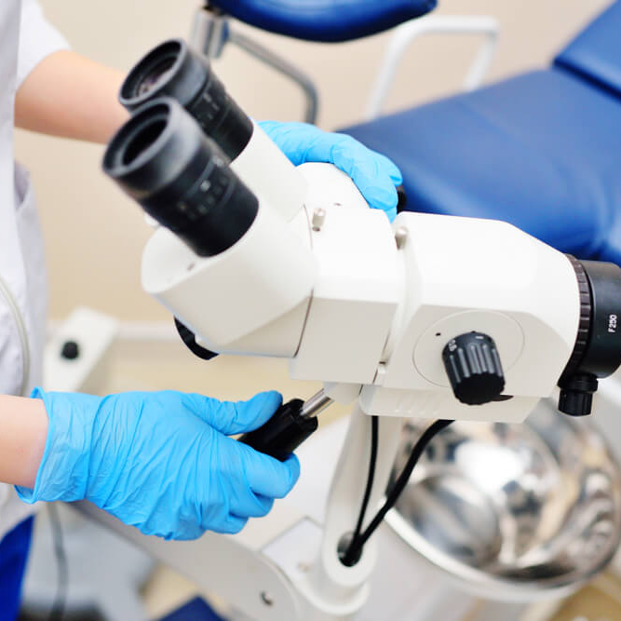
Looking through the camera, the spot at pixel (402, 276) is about 58.9 cm away.
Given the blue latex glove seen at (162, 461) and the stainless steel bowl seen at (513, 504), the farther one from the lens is the stainless steel bowl.
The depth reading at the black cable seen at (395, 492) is 69.4 cm.
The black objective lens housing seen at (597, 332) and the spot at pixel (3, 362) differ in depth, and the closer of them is the black objective lens housing seen at (597, 332).
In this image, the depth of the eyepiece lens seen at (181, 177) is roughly 51.6 cm.
